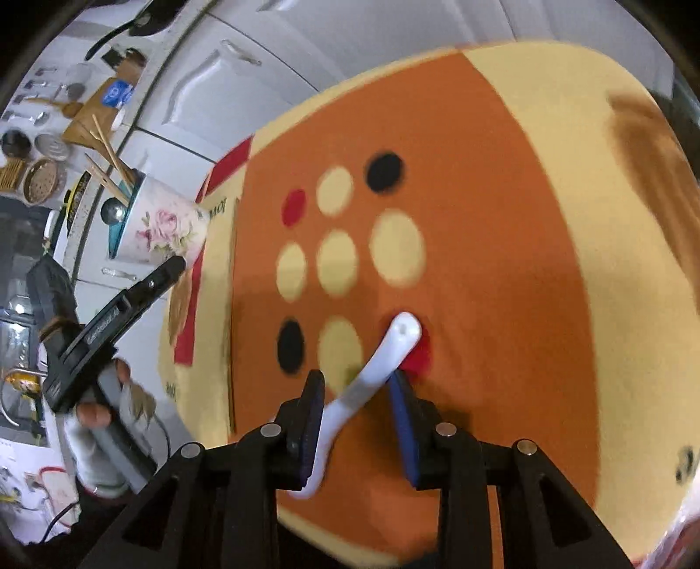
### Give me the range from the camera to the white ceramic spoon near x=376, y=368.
128 millimetres

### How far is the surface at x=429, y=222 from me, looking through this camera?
132 millimetres

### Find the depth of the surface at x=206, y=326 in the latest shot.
257 millimetres

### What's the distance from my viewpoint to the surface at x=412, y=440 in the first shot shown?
75 millimetres

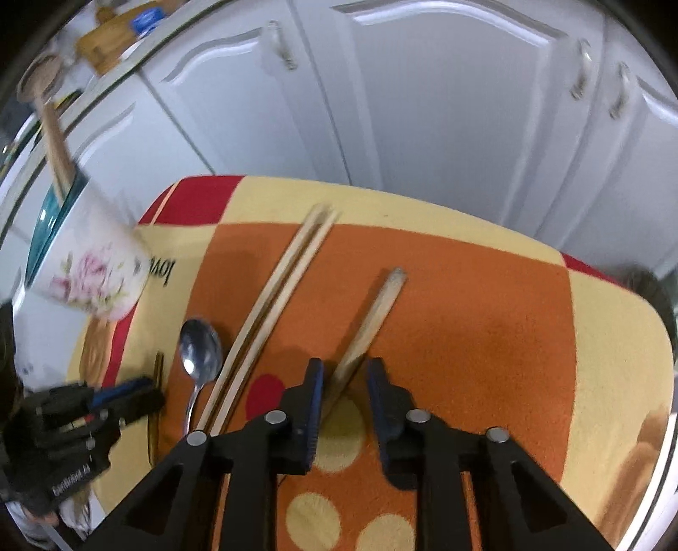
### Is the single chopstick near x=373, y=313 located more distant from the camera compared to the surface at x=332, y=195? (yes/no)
no

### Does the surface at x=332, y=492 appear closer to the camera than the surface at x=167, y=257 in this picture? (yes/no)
yes

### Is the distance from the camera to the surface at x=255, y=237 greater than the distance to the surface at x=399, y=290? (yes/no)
yes

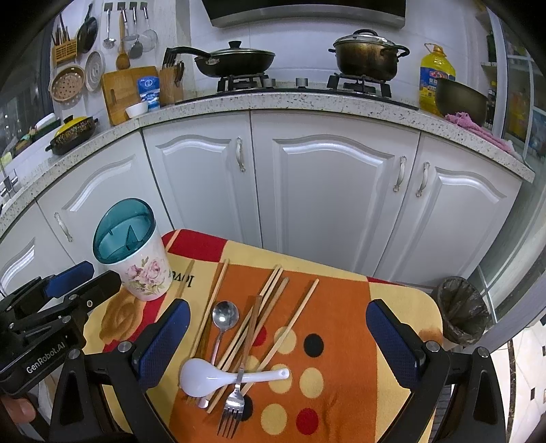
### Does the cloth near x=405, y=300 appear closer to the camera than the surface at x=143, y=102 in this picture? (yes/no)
yes

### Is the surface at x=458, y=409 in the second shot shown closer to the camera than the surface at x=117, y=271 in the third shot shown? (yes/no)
yes

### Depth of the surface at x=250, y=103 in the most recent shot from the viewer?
437 millimetres

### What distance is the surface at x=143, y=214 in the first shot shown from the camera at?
221 millimetres

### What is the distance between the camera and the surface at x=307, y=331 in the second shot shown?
143 millimetres

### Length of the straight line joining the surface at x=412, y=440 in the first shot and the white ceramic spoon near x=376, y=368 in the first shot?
54 millimetres

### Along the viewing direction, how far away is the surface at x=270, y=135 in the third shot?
509 millimetres

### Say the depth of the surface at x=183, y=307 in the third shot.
102 millimetres

